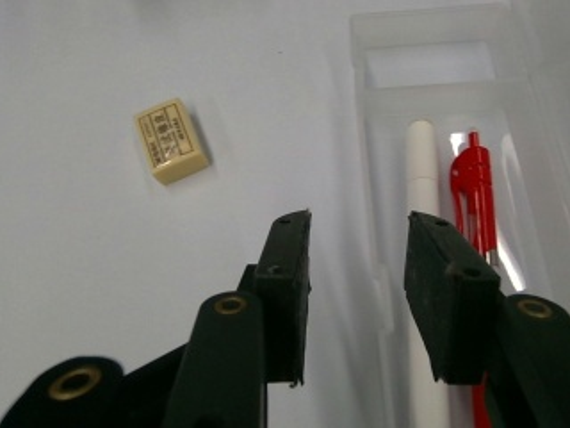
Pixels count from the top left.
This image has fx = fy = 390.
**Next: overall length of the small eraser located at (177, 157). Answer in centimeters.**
3.4 centimeters

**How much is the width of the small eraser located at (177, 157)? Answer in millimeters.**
23 millimeters

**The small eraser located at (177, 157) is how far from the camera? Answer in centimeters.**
16.4 centimeters

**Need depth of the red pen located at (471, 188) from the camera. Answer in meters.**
0.153 meters

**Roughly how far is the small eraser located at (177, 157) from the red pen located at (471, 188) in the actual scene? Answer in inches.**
4.8 inches

